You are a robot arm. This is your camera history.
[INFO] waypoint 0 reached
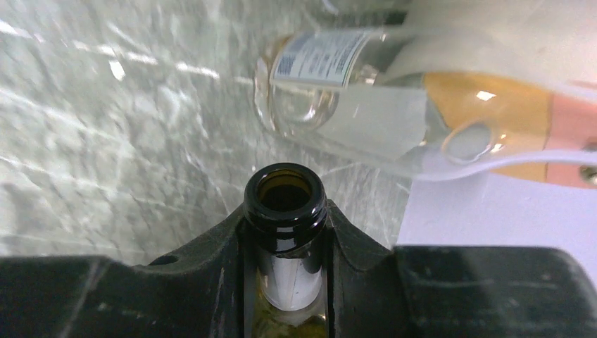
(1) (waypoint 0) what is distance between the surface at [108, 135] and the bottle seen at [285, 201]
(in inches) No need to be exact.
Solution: 5
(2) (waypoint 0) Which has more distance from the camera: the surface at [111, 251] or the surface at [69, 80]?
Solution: surface at [111, 251]
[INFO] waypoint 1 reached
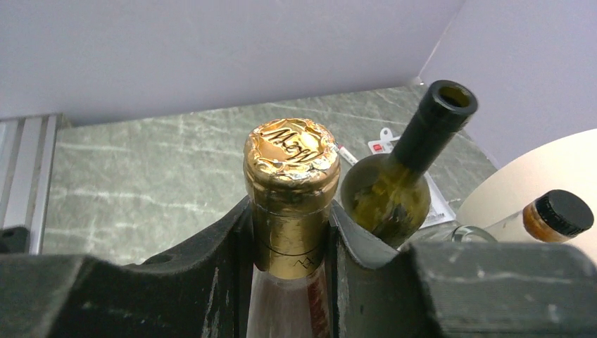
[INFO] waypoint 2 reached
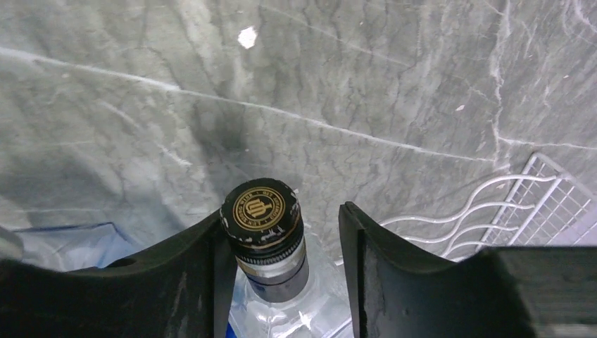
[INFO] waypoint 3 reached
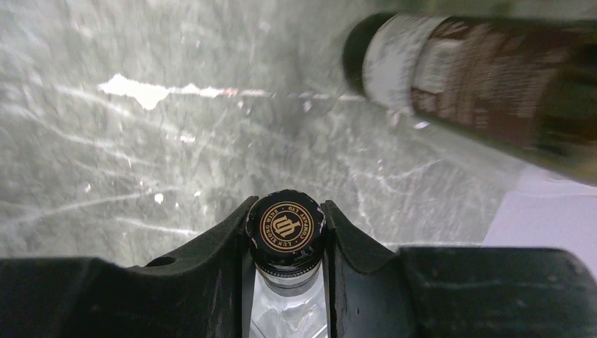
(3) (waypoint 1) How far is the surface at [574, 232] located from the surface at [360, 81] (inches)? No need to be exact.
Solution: 21
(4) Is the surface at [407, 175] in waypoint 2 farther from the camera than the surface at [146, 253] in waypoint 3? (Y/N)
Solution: N.
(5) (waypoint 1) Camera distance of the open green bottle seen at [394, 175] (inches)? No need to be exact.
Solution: 9
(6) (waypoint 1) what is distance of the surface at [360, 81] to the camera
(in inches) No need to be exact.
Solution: 26
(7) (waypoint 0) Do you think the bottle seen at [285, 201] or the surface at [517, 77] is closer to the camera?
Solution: bottle seen at [285, 201]
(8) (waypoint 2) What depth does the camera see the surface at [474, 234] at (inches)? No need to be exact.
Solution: 13
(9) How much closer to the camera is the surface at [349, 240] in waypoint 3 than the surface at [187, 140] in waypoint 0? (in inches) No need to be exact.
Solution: 5
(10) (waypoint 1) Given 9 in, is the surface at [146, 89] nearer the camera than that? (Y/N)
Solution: N.
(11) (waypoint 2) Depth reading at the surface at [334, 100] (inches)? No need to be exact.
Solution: 6
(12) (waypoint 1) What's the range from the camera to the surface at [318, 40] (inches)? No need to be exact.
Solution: 21
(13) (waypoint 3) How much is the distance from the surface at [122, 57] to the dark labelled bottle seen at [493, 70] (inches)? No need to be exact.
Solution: 8
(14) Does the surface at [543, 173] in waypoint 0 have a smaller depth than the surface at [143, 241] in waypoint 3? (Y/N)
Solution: N.
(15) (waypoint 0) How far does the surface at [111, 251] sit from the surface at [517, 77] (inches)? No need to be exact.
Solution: 11
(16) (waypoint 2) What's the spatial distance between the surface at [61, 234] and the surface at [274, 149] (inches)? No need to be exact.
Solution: 4
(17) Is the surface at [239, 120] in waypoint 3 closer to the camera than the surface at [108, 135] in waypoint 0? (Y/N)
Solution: N.
